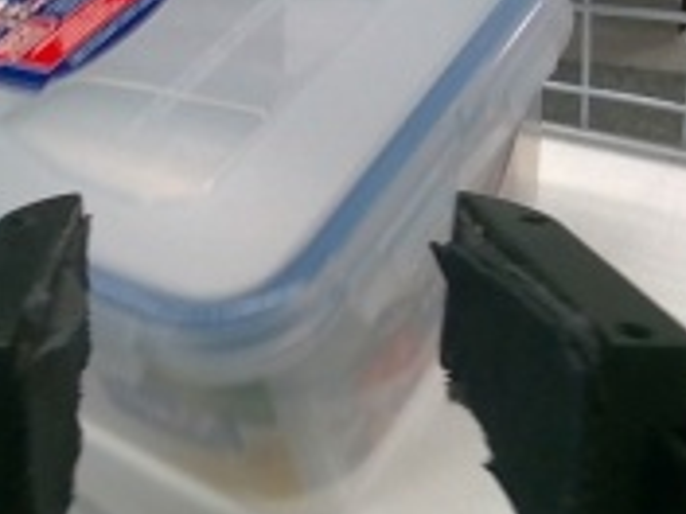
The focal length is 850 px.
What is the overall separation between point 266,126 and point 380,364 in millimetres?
46

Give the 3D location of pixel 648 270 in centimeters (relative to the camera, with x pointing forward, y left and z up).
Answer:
(20.4, -6.7, -0.3)

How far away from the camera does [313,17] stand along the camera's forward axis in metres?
0.17

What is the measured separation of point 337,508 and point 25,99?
0.344 feet

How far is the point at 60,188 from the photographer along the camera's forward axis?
0.14m

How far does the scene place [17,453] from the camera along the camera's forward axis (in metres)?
0.07

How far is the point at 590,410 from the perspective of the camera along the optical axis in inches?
3.03

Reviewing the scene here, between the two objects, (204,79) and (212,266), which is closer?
(212,266)

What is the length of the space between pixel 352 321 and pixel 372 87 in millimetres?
51

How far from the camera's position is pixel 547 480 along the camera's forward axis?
8.4cm

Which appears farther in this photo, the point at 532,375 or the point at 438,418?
the point at 438,418

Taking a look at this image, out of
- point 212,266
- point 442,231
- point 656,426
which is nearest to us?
point 656,426

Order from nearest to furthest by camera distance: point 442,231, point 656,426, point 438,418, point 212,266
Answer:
point 656,426 → point 212,266 → point 442,231 → point 438,418

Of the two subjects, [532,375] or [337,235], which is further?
[337,235]

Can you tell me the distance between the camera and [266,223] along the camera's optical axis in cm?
11.7

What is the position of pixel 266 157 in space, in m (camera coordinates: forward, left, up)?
(0.136, 0.012, 0.016)

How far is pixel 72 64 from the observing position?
178mm

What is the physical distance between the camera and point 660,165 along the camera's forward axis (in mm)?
226

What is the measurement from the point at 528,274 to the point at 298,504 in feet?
0.30

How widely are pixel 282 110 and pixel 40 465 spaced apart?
9.1cm

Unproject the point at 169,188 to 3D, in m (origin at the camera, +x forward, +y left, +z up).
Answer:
(0.135, 0.028, 0.011)

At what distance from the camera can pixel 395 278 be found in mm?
128

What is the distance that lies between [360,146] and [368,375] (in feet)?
0.14
